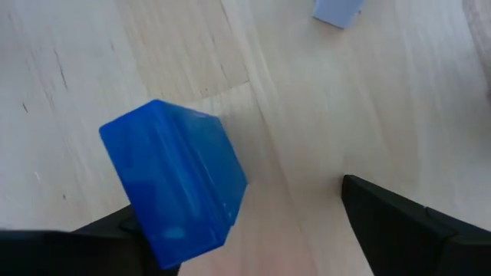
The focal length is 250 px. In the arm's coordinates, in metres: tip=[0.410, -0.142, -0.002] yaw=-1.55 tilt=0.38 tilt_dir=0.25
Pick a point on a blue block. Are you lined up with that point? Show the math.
Blue block: at (176, 182)
Going straight down, the gripper lands at: (270, 183)
Gap right in the image ≈ -0.022 m
Gap up in the image ≈ 0.008 m
Image right, in the arm's axes = (cos(yaw), sin(yaw)) = (cos(-1.55), sin(-1.55)) = (0.021, -1.000)
Image up, in the arm's axes = (-sin(yaw), cos(yaw)) = (1.000, 0.021)
Move = gap right × image right + gap up × image up = -0.022 × (0.021, -1.000) + 0.008 × (1.000, 0.021) = (0.008, 0.022) m
Target = tip + move = (0.410, -0.142) + (0.008, 0.022) = (0.418, -0.120) m
Distance to move = √(0.008² + 0.022²) = 0.023 m
Lined up (within 0.02 m)? 0.023 ≥ 0.02, so no
